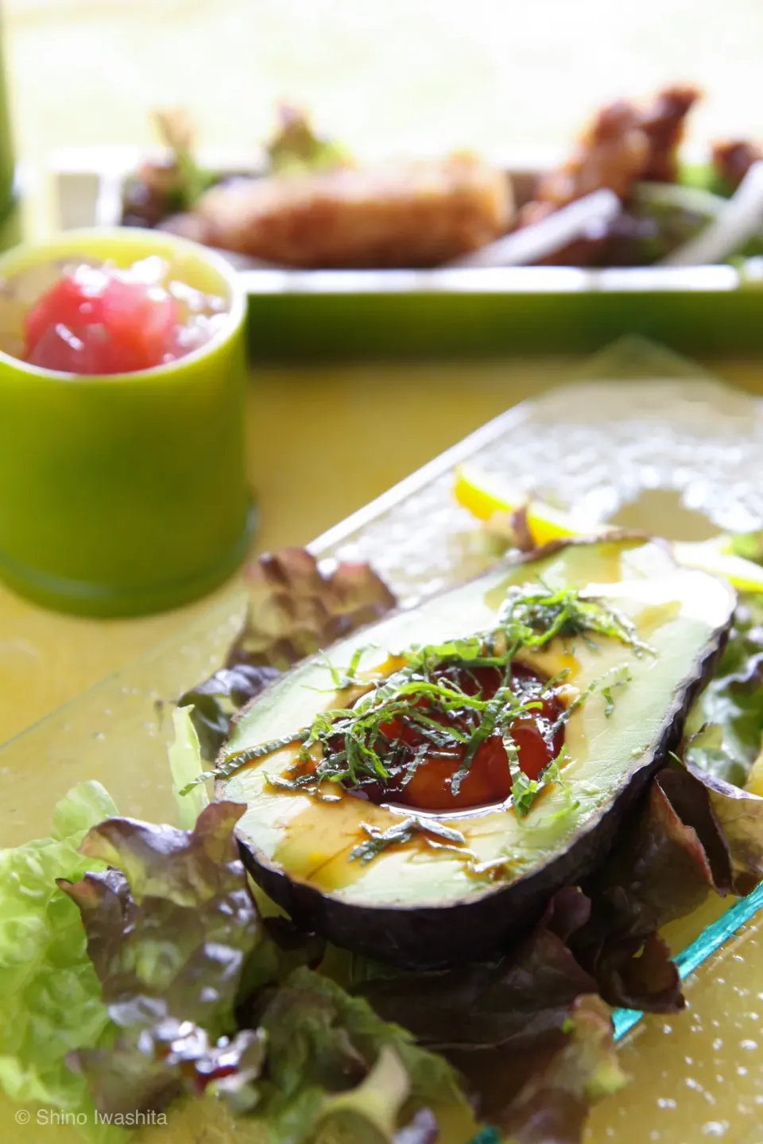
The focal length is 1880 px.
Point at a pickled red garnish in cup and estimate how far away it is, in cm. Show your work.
Pixel: (117, 318)
Edge pixels: (25, 327), (224, 309)
Span in the image = sqrt((224 - 25)**2 + (327 - 309)**2) = 200 px
True span ~ 4.1 cm
Distance from the camera = focal length * true span / span in the image = 1880 * 4.1 / 200 = 38.5 cm
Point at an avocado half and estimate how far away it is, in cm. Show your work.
Pixel: (534, 844)
Edge pixels: (283, 907), (726, 587)
Span in the image = sqrt((726 - 283)**2 + (907 - 587)**2) = 546 px
True span ~ 9.3 cm
Distance from the camera = focal length * true span / span in the image = 1880 * 9.3 / 546 = 32.0 cm
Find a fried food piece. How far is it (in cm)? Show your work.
Pixel: (362, 215)
Edge pixels: (205, 224), (512, 206)
Span in the image = sqrt((512 - 205)**2 + (224 - 206)**2) = 308 px
True span ~ 8.0 cm
Distance from the camera = focal length * true span / span in the image = 1880 * 8.0 / 308 = 48.8 cm
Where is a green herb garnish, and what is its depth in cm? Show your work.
Pixel: (447, 701)
Edge pixels: (199, 780), (628, 619)
Span in the image = sqrt((628 - 199)**2 + (780 - 619)**2) = 458 px
True span ~ 8.1 cm
Distance from the camera = focal length * true span / span in the image = 1880 * 8.1 / 458 = 33.2 cm
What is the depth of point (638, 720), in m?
0.329
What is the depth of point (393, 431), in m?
0.475
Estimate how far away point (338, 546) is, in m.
0.406
